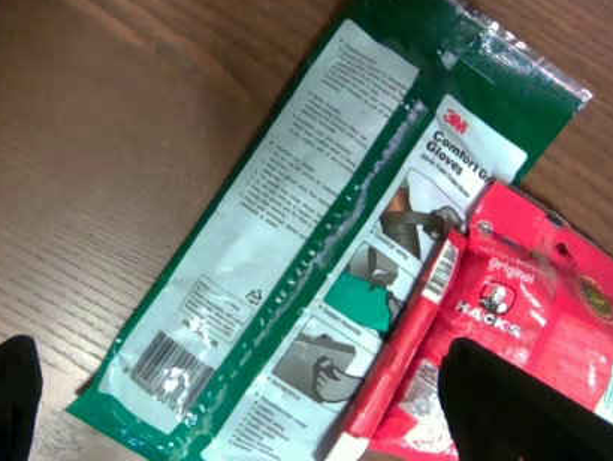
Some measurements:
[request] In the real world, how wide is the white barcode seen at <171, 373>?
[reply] 3.7 centimetres
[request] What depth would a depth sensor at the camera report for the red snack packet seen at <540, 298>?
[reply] 24.8 centimetres
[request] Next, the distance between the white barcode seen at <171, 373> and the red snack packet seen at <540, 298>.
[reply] 19.6 centimetres
